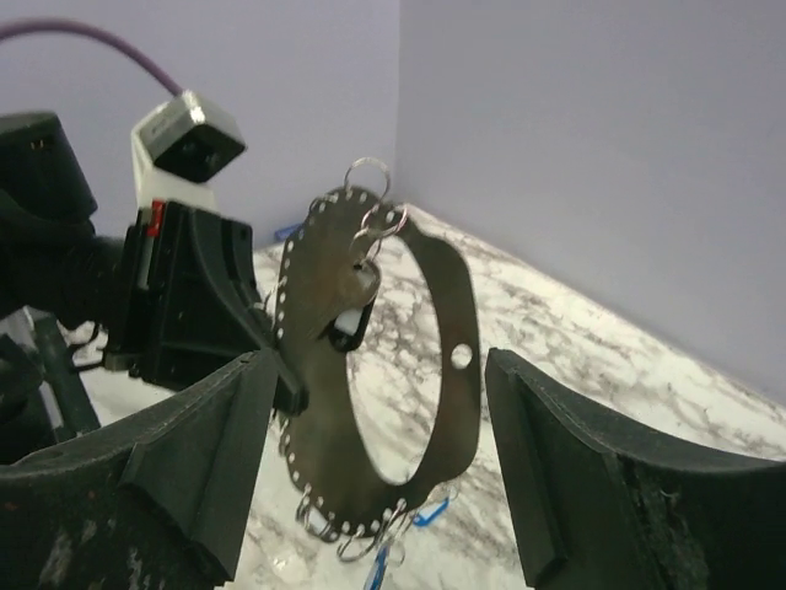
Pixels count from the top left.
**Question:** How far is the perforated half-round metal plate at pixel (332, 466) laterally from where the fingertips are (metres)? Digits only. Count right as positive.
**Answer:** -0.026

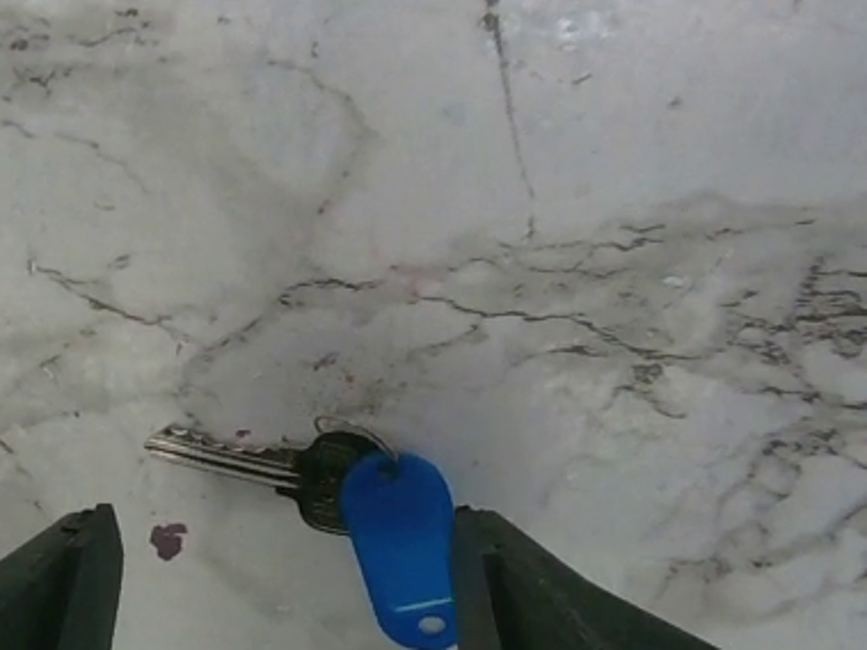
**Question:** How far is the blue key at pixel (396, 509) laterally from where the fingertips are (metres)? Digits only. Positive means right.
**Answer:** 0.021

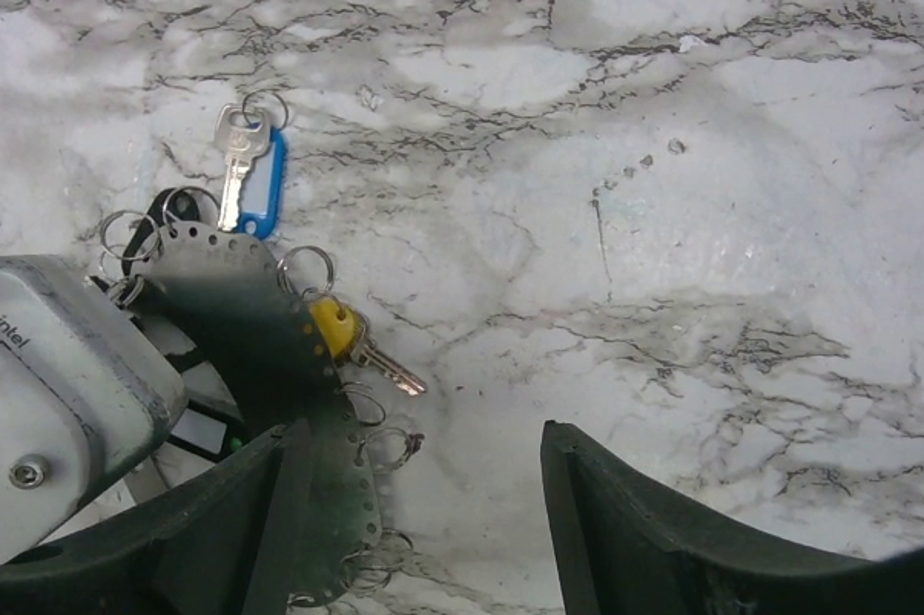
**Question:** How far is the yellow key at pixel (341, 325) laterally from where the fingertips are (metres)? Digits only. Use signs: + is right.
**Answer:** -0.037

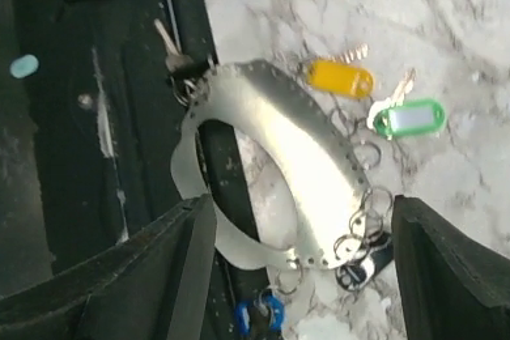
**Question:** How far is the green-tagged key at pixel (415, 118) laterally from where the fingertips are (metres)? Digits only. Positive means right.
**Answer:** 0.072

